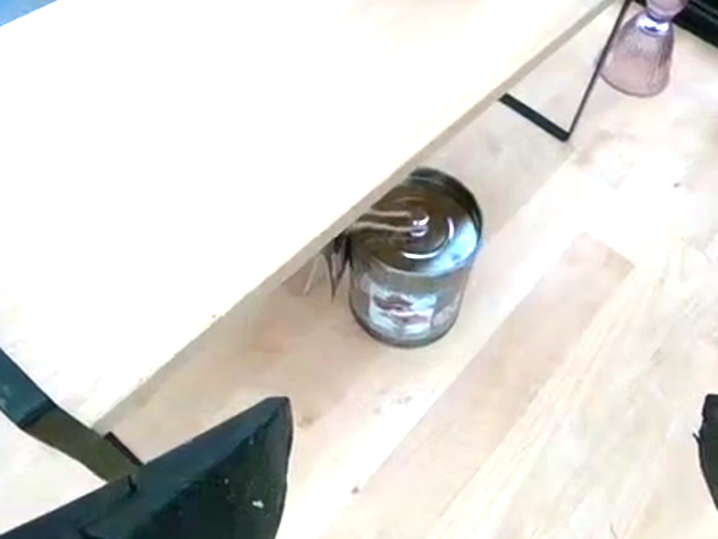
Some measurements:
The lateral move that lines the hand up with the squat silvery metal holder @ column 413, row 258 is 2.2 centimeters to the left.
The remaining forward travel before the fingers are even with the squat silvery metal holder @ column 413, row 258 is 22.0 centimeters.
